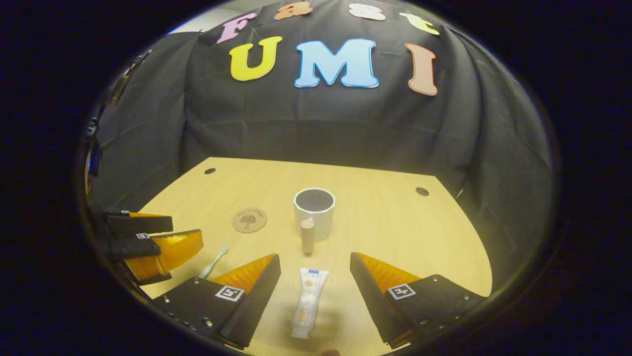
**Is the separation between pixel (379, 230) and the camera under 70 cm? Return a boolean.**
True

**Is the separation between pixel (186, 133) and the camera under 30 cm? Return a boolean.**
False

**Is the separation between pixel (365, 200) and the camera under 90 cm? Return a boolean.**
True

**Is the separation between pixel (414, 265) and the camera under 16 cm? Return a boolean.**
False

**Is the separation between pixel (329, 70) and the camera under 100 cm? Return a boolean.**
True

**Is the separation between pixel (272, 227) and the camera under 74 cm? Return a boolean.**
True

